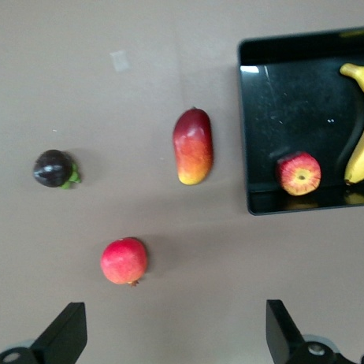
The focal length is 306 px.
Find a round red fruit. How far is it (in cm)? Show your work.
Position in the image: (123, 261)
Endpoints: (100, 261), (148, 261)
Size in the image = 148 − 100 = 48 px
Physical size ≈ 8.2 cm
Depth = focal length × physical size / size in the image = 306 × 8.2 / 48 = 52.3 cm
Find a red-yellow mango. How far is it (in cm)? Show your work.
Position in the image: (193, 146)
Endpoints: (189, 109), (197, 184)
Size in the image = √((197 − 189)² + (184 − 109)²) = 75 px
Physical size ≈ 11.8 cm
Depth = focal length × physical size / size in the image = 306 × 11.8 / 75 = 48.1 cm
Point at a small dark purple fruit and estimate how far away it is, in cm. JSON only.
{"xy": [53, 168], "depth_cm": 48.6}
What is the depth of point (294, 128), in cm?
51.4
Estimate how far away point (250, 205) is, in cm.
46.2
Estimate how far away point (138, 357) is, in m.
0.63
